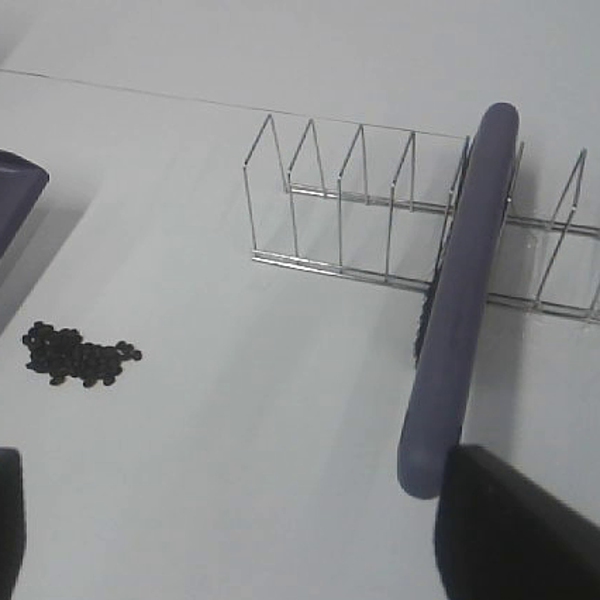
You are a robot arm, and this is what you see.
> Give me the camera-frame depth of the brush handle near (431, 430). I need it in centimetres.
The range from the camera to the brush handle near (431, 430) is 35.1 cm.
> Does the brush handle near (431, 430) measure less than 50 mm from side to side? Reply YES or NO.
YES
